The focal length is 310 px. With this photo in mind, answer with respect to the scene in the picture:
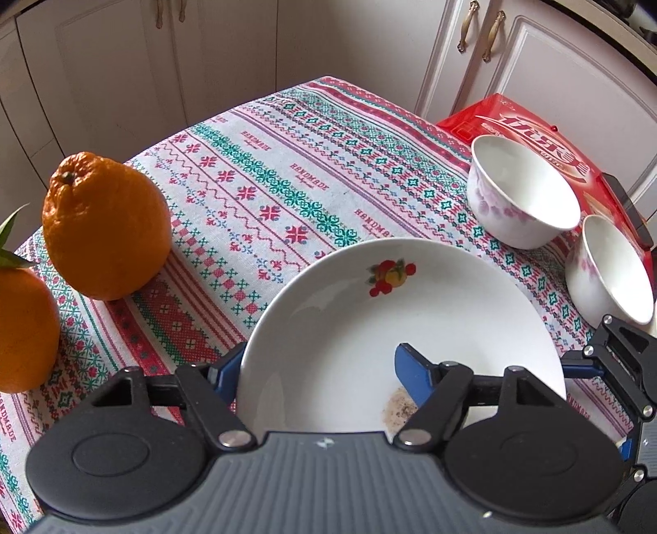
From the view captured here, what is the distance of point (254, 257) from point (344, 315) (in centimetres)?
7.3

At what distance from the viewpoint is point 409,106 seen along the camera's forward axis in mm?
713

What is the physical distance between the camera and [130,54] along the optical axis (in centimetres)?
48.4

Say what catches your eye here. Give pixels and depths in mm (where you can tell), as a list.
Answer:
- dark phone [628, 209]
- red packet [534, 136]: 377 mm

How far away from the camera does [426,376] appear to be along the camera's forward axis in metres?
0.106

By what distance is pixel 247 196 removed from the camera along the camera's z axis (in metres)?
0.222

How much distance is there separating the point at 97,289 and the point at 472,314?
21.8 centimetres

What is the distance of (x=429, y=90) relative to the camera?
2.097ft

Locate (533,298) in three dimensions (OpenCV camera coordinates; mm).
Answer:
(164, 18, 200)

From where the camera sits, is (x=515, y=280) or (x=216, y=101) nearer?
(x=515, y=280)

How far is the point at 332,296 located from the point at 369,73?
0.816m

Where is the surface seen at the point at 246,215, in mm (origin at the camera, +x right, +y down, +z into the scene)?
(-56, -44, 213)

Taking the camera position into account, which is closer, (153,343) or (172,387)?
(172,387)

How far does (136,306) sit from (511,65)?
0.779 metres

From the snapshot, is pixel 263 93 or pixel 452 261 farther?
pixel 263 93

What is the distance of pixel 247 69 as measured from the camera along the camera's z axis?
81.2 cm

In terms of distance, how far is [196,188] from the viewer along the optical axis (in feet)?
0.725

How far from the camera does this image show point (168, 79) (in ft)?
2.061
